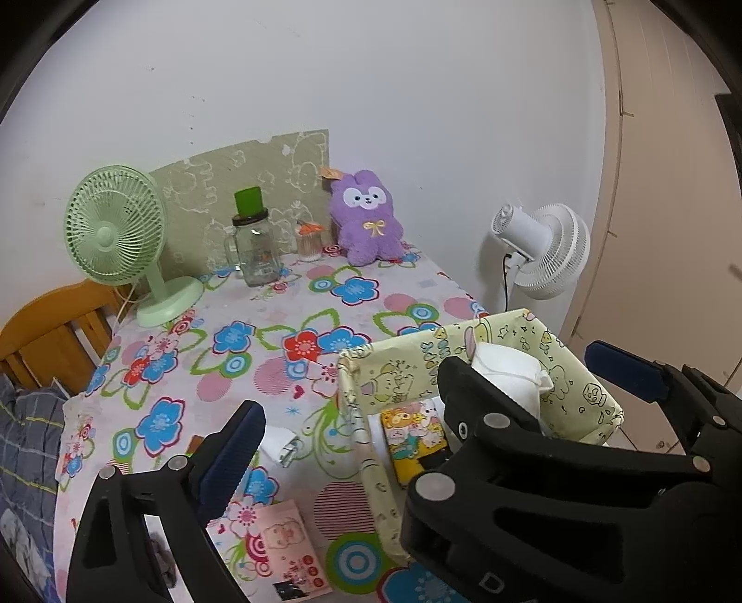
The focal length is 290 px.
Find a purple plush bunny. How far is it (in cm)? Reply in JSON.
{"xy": [367, 218], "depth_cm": 54.2}
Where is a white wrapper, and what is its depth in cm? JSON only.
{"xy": [283, 445], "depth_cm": 23.8}
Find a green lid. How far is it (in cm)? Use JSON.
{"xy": [249, 202], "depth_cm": 44.4}
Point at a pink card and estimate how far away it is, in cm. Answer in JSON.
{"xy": [290, 543], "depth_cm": 17.4}
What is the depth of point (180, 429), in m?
0.268
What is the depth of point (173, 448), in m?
0.246
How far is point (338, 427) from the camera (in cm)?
28.0
